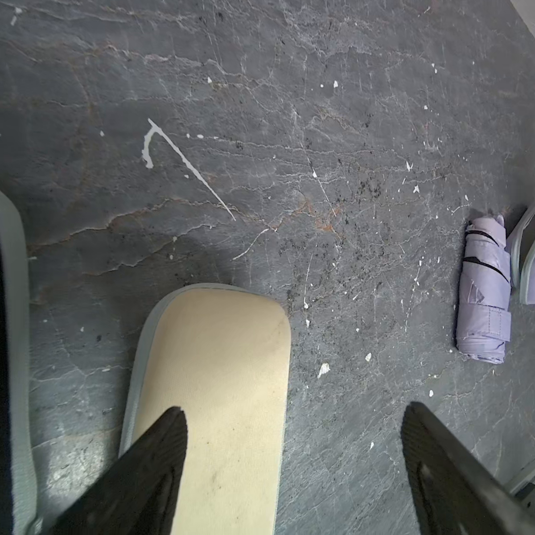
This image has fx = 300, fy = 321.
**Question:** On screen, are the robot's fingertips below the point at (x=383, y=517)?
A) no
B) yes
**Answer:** A) no

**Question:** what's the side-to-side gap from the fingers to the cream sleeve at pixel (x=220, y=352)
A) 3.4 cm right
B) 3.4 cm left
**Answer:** B) 3.4 cm left

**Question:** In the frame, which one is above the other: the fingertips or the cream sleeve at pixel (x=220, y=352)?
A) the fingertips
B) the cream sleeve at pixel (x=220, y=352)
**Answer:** B) the cream sleeve at pixel (x=220, y=352)

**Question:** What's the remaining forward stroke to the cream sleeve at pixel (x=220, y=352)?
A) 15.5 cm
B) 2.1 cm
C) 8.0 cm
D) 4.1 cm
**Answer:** D) 4.1 cm

